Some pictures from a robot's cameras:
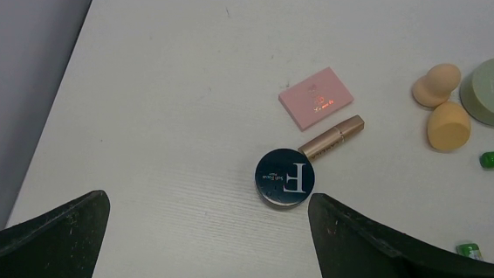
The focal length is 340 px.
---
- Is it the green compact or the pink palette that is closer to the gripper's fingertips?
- the pink palette
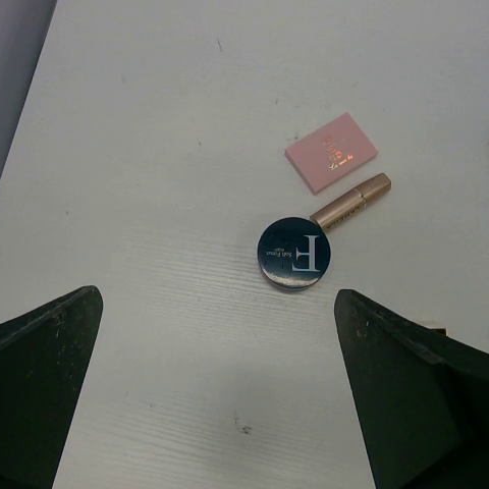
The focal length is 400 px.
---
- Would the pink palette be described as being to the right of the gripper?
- yes
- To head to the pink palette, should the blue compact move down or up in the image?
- up
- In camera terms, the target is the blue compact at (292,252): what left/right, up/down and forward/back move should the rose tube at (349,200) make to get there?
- 5.4 cm left / 4.7 cm down / 1.5 cm back
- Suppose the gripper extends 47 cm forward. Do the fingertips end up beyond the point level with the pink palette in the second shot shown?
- yes
